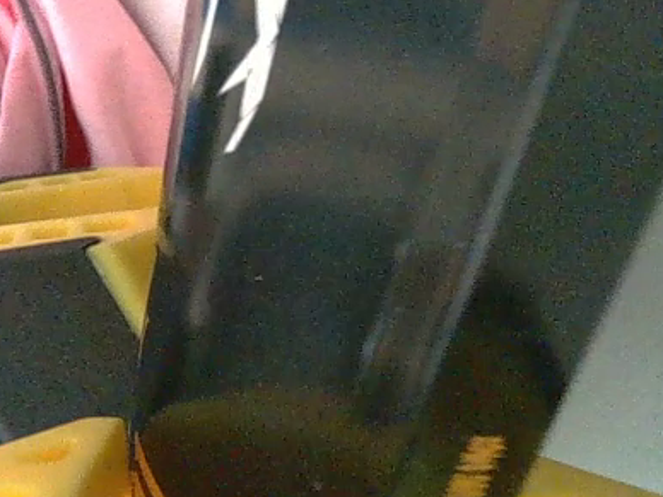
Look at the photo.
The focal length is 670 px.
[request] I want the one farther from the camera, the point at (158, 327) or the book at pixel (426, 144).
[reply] The point at (158, 327).
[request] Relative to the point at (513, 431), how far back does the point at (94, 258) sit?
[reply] 0.061 m.
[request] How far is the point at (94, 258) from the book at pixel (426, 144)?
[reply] 0.083 m.
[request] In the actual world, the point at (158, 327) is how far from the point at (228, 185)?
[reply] 0.025 m.
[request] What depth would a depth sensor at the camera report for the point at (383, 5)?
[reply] 0.056 m.
